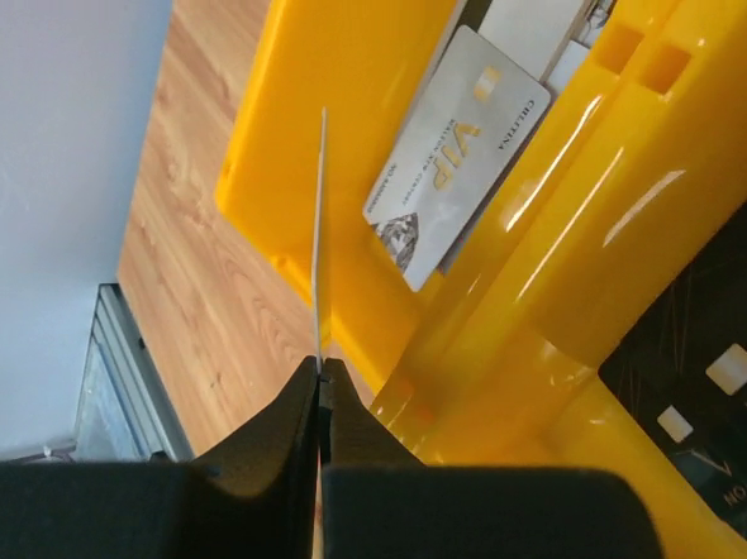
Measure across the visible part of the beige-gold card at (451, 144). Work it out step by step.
Physical size: about 8.3 cm
Endpoints: (385, 244), (508, 59)
Size in pixels = sqrt((508 - 385)^2 + (244 - 59)^2) = 222 px
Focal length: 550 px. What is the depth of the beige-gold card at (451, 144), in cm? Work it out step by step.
Depth = focal length * physical size / size in pixels = 550 * 8.3 / 222 = 20.6 cm
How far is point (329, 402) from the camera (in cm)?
10.8
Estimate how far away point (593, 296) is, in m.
0.125
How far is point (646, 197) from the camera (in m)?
0.105
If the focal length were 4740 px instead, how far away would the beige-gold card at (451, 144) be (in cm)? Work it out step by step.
Depth = focal length * physical size / size in pixels = 4740 * 8.3 / 222 = 177.2 cm
